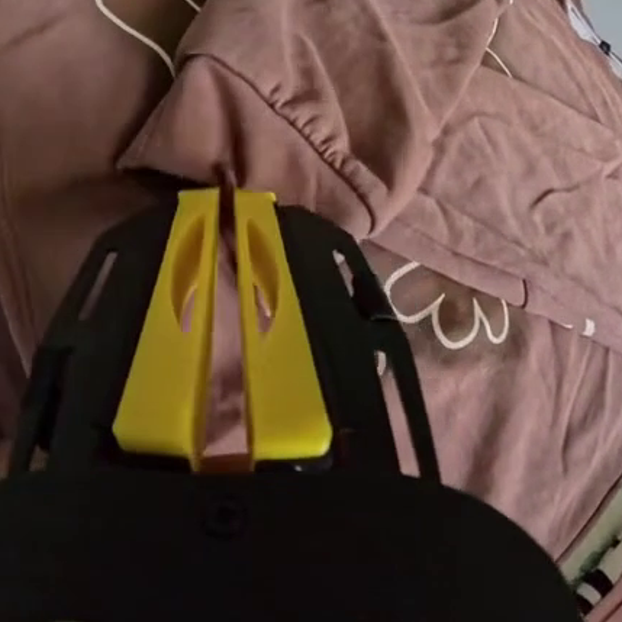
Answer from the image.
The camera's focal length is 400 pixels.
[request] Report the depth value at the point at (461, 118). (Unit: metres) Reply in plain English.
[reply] The distance between the lens and the point at (461, 118) is 0.246m.
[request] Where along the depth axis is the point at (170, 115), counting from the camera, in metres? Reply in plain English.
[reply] The point at (170, 115) appears at a camera distance of 0.139m.
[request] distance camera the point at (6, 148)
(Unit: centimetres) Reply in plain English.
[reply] The point at (6, 148) has a depth from the camera of 14.4cm.
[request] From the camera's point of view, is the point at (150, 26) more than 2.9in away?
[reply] yes
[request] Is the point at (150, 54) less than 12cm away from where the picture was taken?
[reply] no
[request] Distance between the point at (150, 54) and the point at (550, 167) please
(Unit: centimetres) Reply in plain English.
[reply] The direct distance between the point at (150, 54) and the point at (550, 167) works out to 29.3cm.
